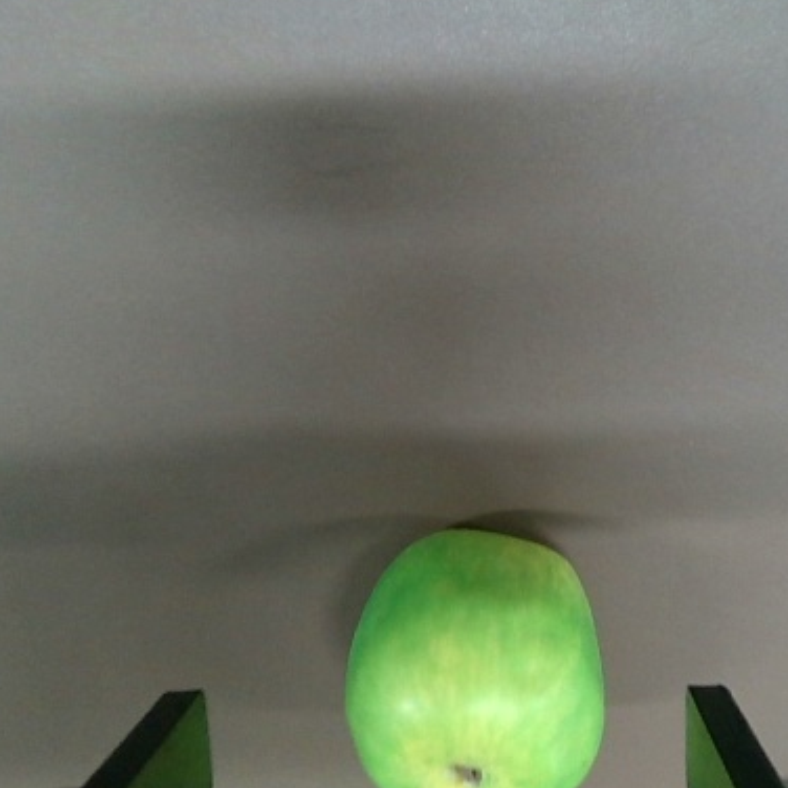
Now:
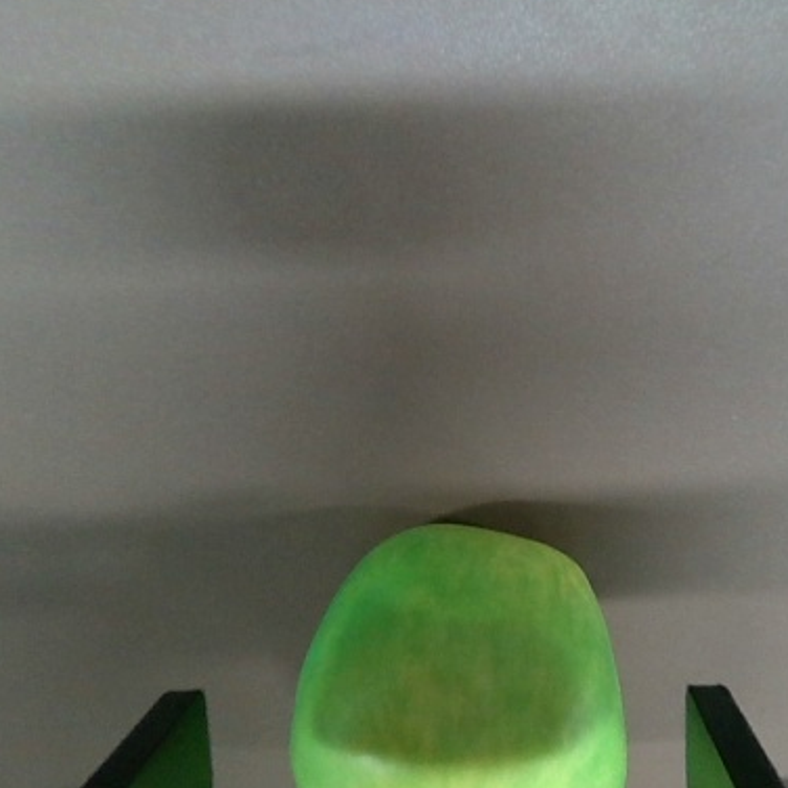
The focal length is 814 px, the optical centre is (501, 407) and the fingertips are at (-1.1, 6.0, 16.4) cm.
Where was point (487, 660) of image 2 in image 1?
[496, 634]
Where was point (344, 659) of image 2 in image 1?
[388, 633]
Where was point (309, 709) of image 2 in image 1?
[360, 669]
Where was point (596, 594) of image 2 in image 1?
[582, 580]
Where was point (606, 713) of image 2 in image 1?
[588, 675]
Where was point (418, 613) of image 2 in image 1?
[442, 599]
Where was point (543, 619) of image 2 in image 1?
[539, 604]
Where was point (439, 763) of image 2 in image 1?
[460, 711]
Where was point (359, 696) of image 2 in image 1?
[400, 661]
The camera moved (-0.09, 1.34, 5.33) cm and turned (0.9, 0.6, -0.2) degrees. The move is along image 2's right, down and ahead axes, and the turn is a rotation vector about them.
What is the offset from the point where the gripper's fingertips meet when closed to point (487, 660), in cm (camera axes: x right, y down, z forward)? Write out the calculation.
In image 1: (496, 634)
Lens distortion: small
Corrected for the turn = (496, 634) rotated by (-0.9, -0.6, 0.2) degrees = (487, 648)
Disparity in y = 648 - 660 = -12 px
Pixels from centre = 648 - 407 = 241 px
Depth = (focal length * move down - pixels from centre * move ahead) / disparity = (814 * 1.34 - 241 * 5.33) / (-12) = (1090.76 - 1284.53) / (-12) = -193.77 / (-12) = 16.1 cm
Right of the camera = (x - centre x) * depth / focal length = (487 - 501) * 16.1 / 814 = -0.3 cm
Down from the camera = (y - centre y) * depth / focal length = (660 - 407) * 16.1 / 814 = 5.0 cm
Offset = (right, down, depth) - fingertips = (-0.3, 5.0, 16.1) - (-1.1, 6.0, 16.4) = (0.8, -1.0, -0.3) cm
Between the fingers? maybe
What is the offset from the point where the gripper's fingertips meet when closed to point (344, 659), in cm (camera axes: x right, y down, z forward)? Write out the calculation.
In image 1: (388, 633)
Lens distortion: small
Corrected for the turn = (388, 633) rotated by (-0.9, -0.6, 0.2) degrees = (378, 647)
Disparity in x = 378 - 344 = 34 px
Pixels from centre = 378 - 501 = -123 px
Depth = (focal length * move right - pixels from centre * move ahead) / disparity = (814 * (-0.09) - (-123) * 5.33) / 34 = (-73.26 - (-655.59)) / 34 = 582.33 / 34 = 17.1 cm
Right of the camera = (x - centre x) * depth / focal length = (344 - 501) * 17.1 / 814 = -3.3 cm
Down from the camera = (y - centre y) * depth / focal length = (659 - 407) * 17.1 / 814 = 5.3 cm
Offset = (right, down, depth) - fingertips = (-3.3, 5.3, 17.1) - (-1.1, 6.0, 16.4) = (-2.2, -0.7, 0.7) cm
Between the fingers? maybe
